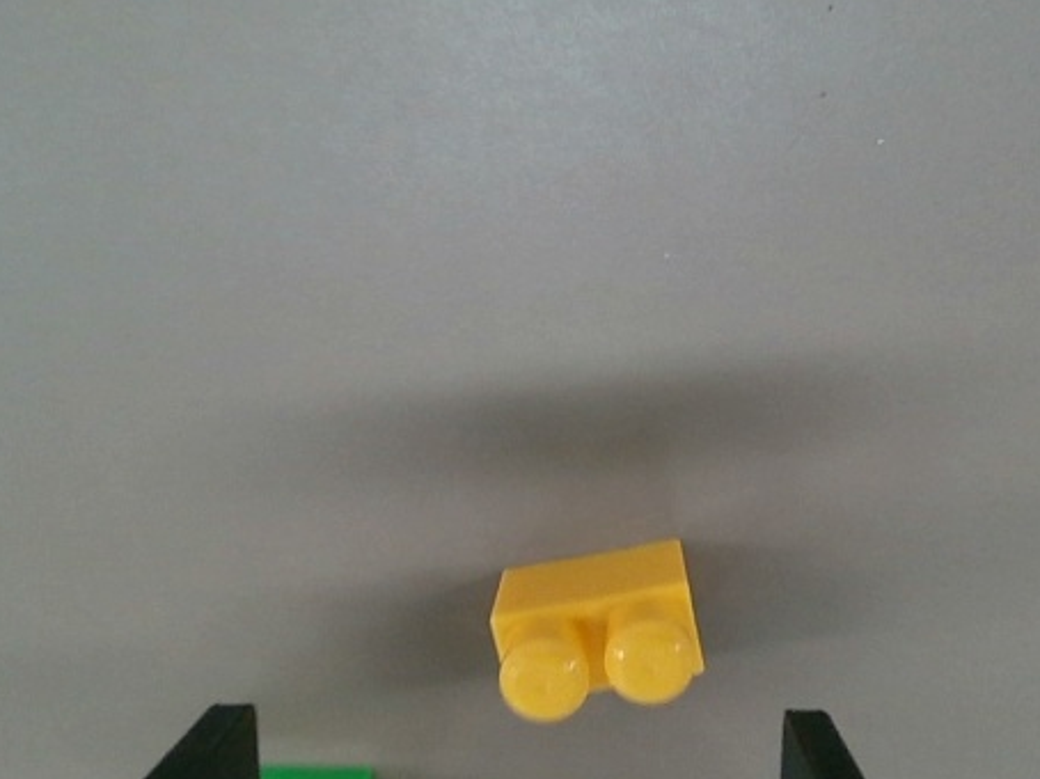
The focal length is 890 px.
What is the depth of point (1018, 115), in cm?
26.0
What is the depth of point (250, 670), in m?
0.31
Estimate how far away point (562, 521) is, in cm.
29.2
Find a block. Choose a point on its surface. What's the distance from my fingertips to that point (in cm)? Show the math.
Where the fingertips would meet: pixel (524, 728), depth ≈ 16.4 cm
Block: pixel (585, 624), depth ≈ 26.6 cm
Ahead = object depth - fingertip depth = 26.6 - 16.4 = 10.2 cm
Right of the fingertips ≈ 1.2 cm
Down from the fingertips ≈ 0.7 cm
Total distance = √(ahead² + right² + down²) = √(10.2² + 1.2² + 0.7²) = 10.3 cm
